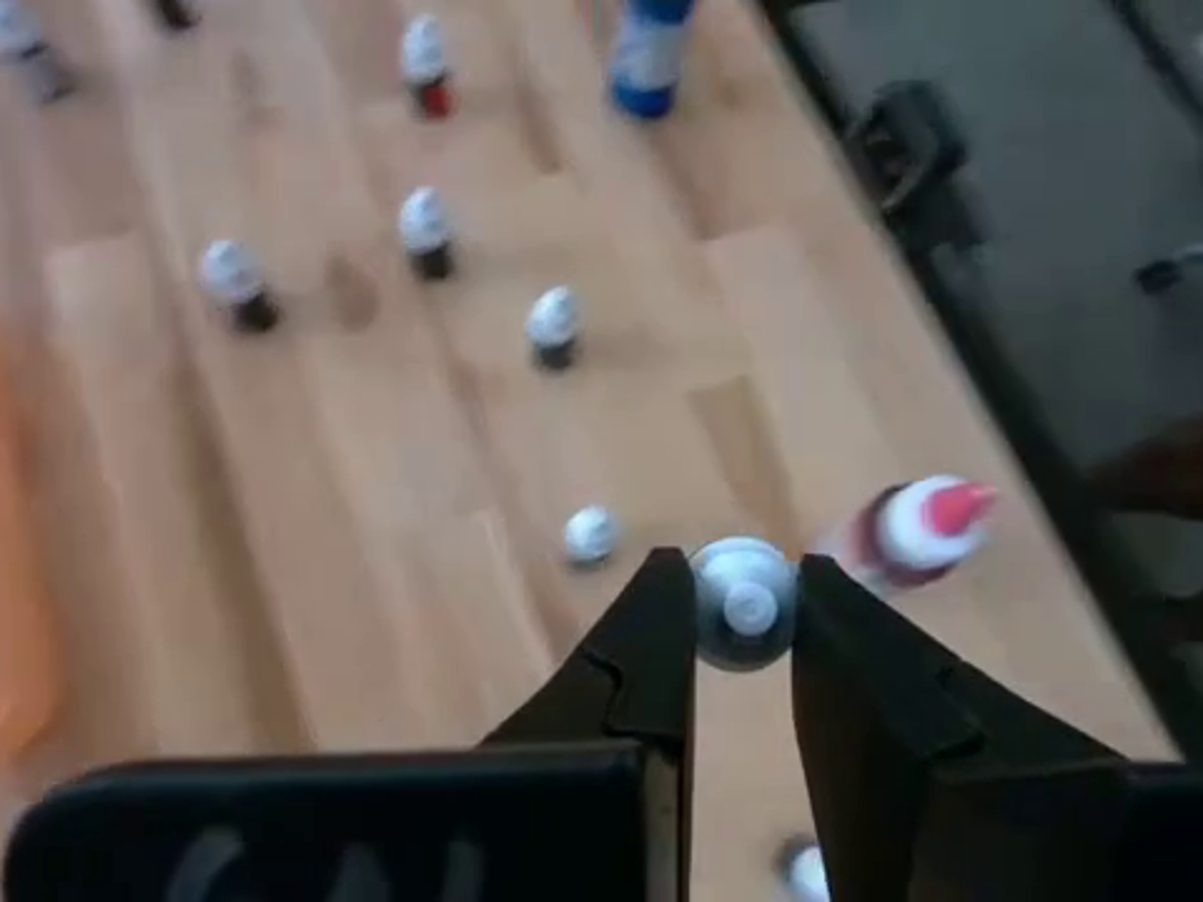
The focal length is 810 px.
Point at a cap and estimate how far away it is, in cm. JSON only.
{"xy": [931, 517], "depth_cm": 24.9}
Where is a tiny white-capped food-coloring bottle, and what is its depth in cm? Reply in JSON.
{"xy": [229, 271], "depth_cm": 30.2}
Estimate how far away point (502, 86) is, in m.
0.398
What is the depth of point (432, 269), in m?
0.349
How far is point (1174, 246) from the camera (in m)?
1.559
